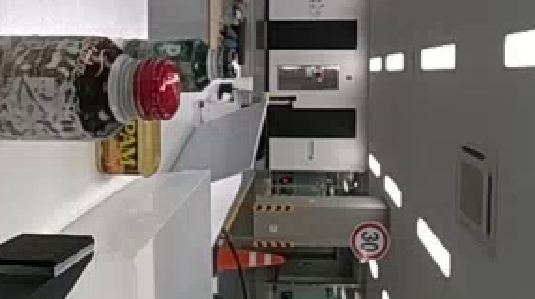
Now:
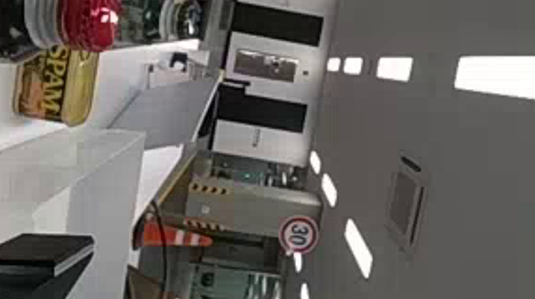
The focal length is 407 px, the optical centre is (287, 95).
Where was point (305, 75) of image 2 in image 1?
[349, 80]
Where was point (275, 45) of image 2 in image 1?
[314, 56]
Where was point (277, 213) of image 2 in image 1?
[344, 222]
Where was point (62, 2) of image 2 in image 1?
[136, 84]
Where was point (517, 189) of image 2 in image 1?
out of view
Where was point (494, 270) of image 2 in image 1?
out of view
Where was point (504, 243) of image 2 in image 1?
out of view
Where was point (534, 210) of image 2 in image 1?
out of view
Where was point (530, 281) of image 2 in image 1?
out of view
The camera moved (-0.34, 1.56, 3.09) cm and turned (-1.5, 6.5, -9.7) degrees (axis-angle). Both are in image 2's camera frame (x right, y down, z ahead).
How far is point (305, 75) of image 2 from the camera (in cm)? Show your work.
In image 1: (349, 80)
Lens distortion: small
With the camera's turn undone = (349, 80) rotated by (1.5, -6.5, 9.7) degrees = (305, 76)
Shift in y = 76 − 75 = 1 px, too small to triangulate
Depth ≈ 741.1 cm
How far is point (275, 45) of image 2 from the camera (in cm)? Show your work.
In image 1: (314, 56)
Lens distortion: small
With the camera's turn undone = (314, 56) rotated by (1.5, -6.5, 9.7) degrees = (275, 47)
Shift in y = 47 − 45 = 2 px, too small to triangulate
Depth ≈ 711.9 cm
